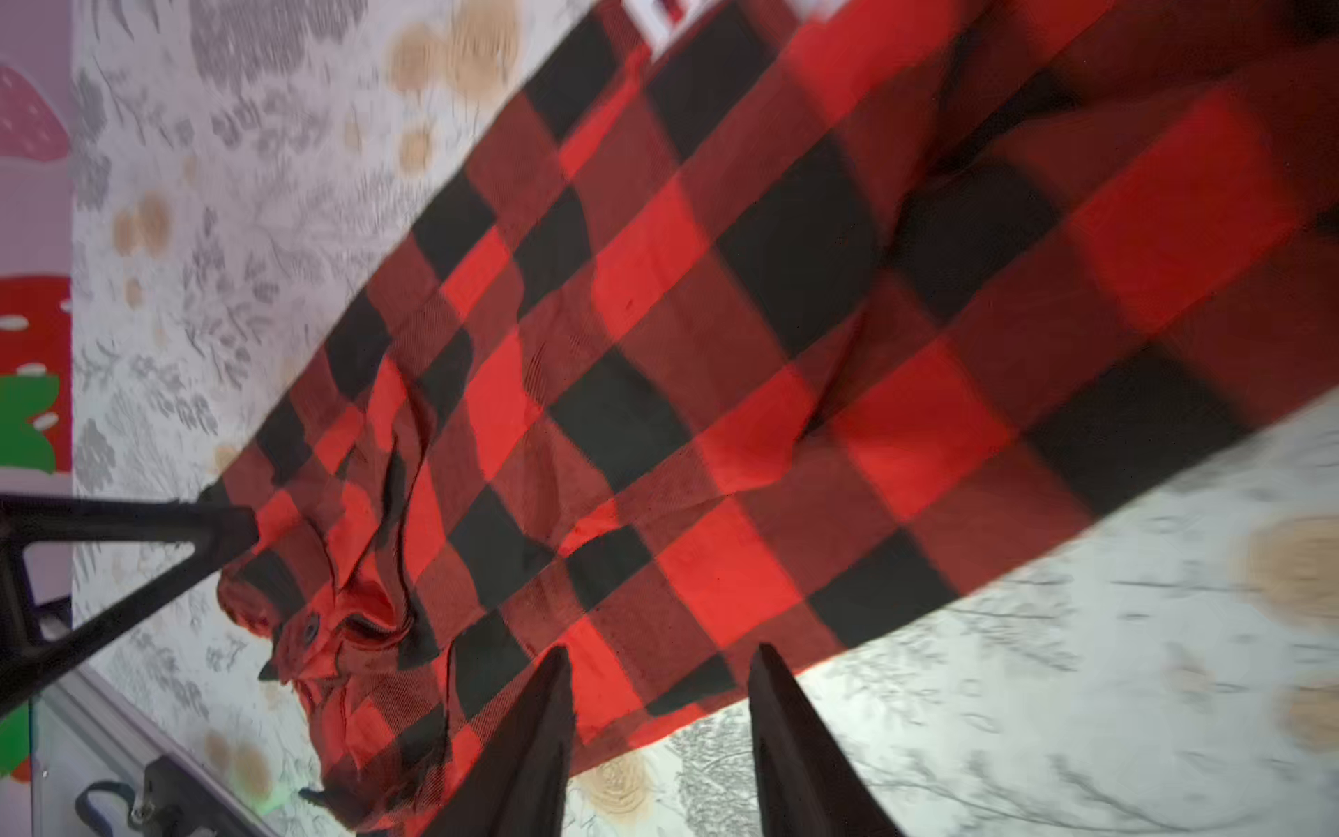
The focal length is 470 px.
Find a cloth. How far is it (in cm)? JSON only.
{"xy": [816, 303], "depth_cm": 13.5}
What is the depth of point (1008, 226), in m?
0.129
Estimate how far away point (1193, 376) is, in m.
0.122
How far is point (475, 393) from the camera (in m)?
0.188
